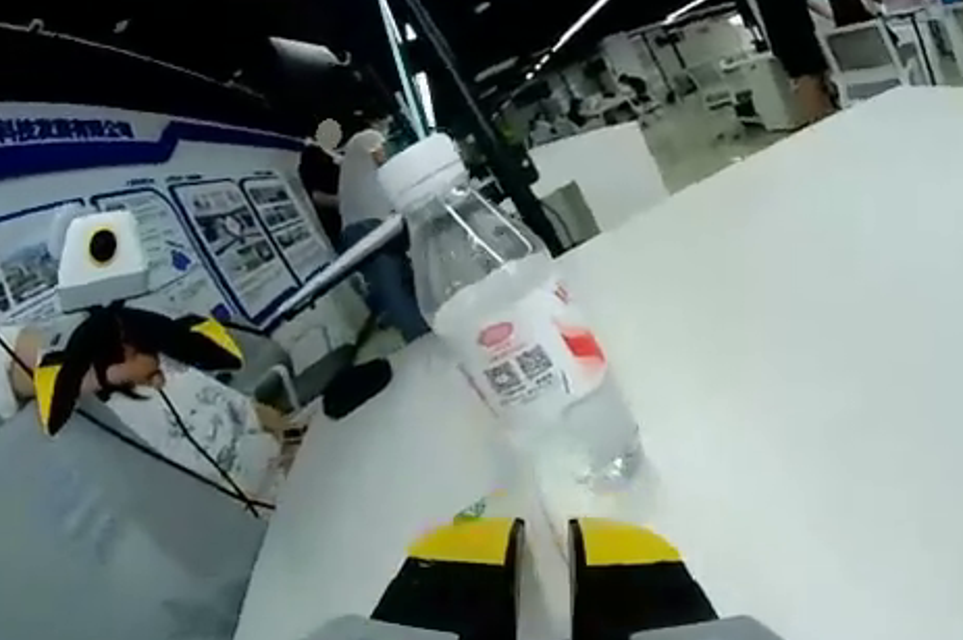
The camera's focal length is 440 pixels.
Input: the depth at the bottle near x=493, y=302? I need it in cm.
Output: 15.2cm.
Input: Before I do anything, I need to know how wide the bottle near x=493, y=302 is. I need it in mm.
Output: 48mm.
